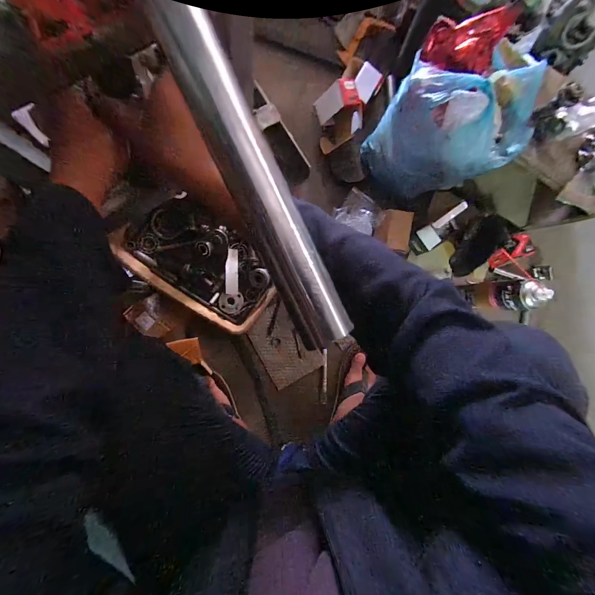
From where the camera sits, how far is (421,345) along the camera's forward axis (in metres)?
0.221

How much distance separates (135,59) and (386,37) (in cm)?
60.7

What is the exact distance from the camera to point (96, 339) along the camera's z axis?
0.513 m

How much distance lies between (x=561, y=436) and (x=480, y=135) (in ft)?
1.429

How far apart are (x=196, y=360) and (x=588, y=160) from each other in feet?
2.851

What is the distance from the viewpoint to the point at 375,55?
0.715 meters

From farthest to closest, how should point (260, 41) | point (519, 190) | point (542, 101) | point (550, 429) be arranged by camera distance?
point (519, 190) → point (260, 41) → point (542, 101) → point (550, 429)

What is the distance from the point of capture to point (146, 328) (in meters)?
0.560

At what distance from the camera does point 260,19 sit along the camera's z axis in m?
0.576

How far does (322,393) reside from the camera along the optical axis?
2.152 feet

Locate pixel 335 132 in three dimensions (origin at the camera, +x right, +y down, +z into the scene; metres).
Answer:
(0.092, -0.396, 0.648)

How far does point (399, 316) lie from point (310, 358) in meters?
0.453

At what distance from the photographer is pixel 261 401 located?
0.640 meters

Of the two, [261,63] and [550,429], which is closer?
[550,429]

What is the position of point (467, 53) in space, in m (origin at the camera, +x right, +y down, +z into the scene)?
(0.265, -0.379, 0.420)

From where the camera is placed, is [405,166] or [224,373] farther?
[224,373]

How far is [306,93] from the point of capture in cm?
70.7

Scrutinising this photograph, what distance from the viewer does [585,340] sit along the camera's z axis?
89.1 centimetres

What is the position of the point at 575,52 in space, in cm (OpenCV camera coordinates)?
(58.2, -51.1, 56.6)

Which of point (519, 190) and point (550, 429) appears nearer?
point (550, 429)

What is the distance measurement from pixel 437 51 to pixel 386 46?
0.366m

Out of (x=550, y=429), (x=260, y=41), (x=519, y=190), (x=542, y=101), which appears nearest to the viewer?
(x=550, y=429)

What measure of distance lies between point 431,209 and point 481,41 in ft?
1.248
